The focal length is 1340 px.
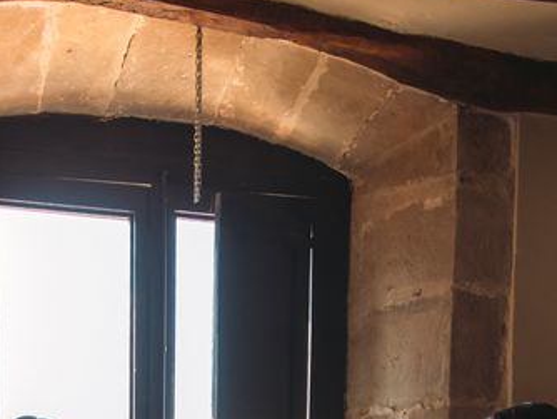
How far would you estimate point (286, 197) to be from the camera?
389 centimetres

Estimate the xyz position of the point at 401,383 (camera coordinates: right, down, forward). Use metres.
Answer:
(0.33, 0.46, 3.58)

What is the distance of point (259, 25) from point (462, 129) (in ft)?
2.03

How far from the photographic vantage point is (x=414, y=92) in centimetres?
342

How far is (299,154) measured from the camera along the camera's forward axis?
395 centimetres

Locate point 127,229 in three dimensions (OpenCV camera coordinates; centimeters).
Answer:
(-44, 6, 387)

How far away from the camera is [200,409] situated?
3.87 meters

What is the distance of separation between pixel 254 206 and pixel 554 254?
2.89ft

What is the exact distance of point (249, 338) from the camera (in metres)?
3.83

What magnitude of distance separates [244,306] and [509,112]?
95cm

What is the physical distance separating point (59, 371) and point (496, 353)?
1.25 metres

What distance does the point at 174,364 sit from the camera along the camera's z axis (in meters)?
3.85

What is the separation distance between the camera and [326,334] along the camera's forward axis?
3.90 meters

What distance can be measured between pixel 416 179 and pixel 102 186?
0.90m

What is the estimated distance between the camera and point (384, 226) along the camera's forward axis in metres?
3.72

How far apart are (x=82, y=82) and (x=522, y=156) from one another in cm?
117

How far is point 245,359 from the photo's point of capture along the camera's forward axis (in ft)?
12.5

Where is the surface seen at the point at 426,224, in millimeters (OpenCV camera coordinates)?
(386, 39, 3500)
